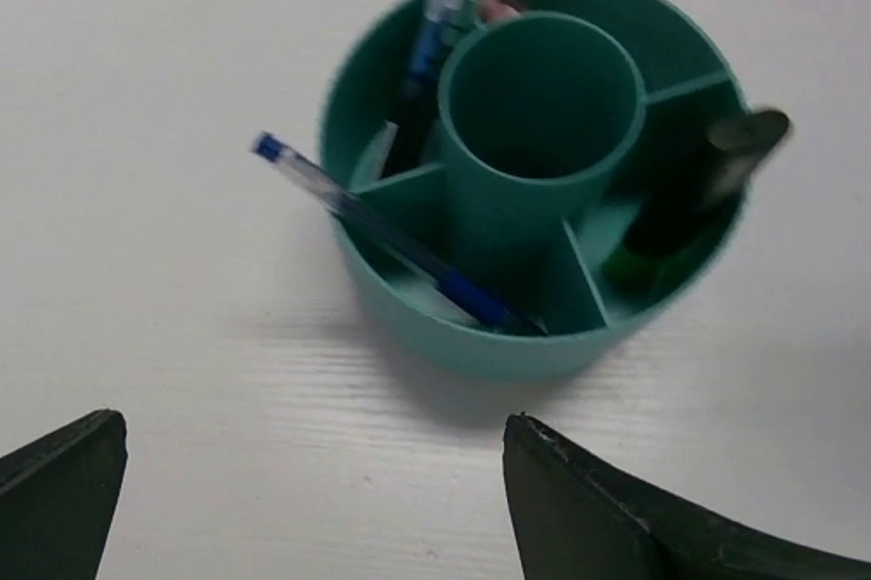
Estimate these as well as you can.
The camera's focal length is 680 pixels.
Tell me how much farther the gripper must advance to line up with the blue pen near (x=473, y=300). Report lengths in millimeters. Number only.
93
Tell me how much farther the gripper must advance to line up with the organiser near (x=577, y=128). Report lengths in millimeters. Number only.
140
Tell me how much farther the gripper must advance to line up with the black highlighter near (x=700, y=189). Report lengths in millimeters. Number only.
93
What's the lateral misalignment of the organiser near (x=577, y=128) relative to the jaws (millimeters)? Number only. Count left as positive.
-94
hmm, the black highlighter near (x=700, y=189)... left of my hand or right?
right
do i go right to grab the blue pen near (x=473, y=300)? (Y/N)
Y
